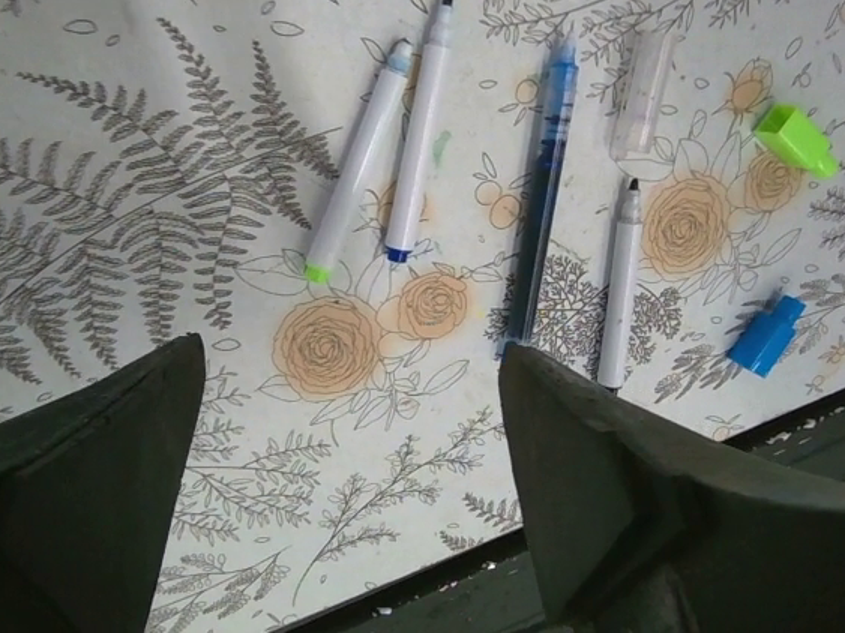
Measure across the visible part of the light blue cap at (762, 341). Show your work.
Actual size ~ 3.5 cm
Opposite edges: (744, 368), (794, 297)
Size in pixels = sqrt((794 - 744)**2 + (368 - 297)**2) = 87 px
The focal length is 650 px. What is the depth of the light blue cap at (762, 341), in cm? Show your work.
Depth = focal length * actual size / size in pixels = 650 * 3.5 / 87 = 26.1 cm
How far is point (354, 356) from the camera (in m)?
0.237
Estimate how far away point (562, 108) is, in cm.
21.6
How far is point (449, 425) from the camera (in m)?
0.255
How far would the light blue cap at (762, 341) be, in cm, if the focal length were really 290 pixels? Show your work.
Depth = focal length * actual size / size in pixels = 290 * 3.5 / 87 = 11.7 cm
